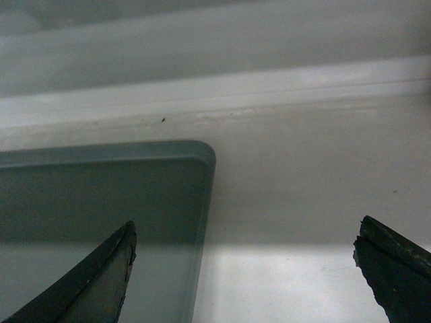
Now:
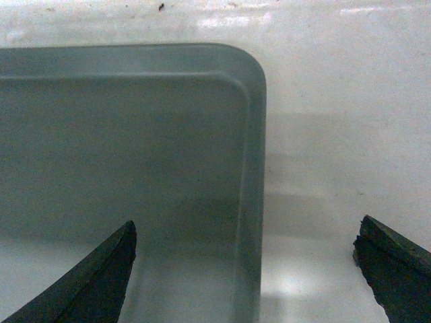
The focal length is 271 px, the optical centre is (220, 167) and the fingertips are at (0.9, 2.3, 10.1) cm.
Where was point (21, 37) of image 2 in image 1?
[77, 139]
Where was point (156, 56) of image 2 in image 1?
[156, 147]
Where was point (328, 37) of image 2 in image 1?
[257, 133]
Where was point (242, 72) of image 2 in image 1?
[204, 153]
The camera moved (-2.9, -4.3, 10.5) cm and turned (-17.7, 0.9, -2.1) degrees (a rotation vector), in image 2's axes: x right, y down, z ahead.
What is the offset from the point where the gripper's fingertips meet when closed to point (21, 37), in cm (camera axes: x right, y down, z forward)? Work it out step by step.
In image 1: (77, 139)
Lens distortion: small
Corrected for the turn = (77, 139) rotated by (17.7, -0.9, 2.1) degrees = (61, 42)
Shift in x = 61 − 21 = 40 px
Pixels from centre = 61 − 220 = -159 px
Depth = (focal length × move right − pixels from centre × move ahead) ÷ shift = (271 × (-2.9) − (-159) × 10.5) ÷ 40 = (-785.9 − (-1669.5)) ÷ 40 = 883.6 ÷ 40 = 22.1 cm
Right of the camera = (x − centre x) × depth ÷ focal length = (21 − 220) × 22.1 ÷ 271 = -16.2 cm
Down from the camera = (y − centre y) × depth ÷ focal length = (37 − 167) × 22.1 ÷ 271 = -10.6 cm
Offset = (right, down, depth) − fingertips = (-16.2, -10.6, 22.1) − (0.9, 2.3, 10.1) = (-17.1, -12.9, 12.0) cm
Would closing now pinch that exact spot? no
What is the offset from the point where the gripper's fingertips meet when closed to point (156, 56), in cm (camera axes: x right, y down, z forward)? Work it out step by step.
In image 1: (156, 147)
Lens distortion: small
Corrected for the turn = (156, 147) rotated by (17.7, -0.9, 2.1) degrees = (149, 55)
Shift in x = 149 − 156 = -7 px, too small to triangulate
Depth ≈ 16.2 cm
Right of the camera = (x − centre x) × depth ÷ focal length = (156 − 220) × 16.2 ÷ 271 = -3.8 cm
Down from the camera = (y − centre y) × depth ÷ focal length = (56 − 167) × 16.2 ÷ 271 = -6.6 cm
Offset = (right, down, depth) − fingertips = (-3.8, -6.6, 16.2) − (0.9, 2.3, 10.1) = (-4.7, -8.9, 6.1) cm
Would closing now pinch that exact spot? no
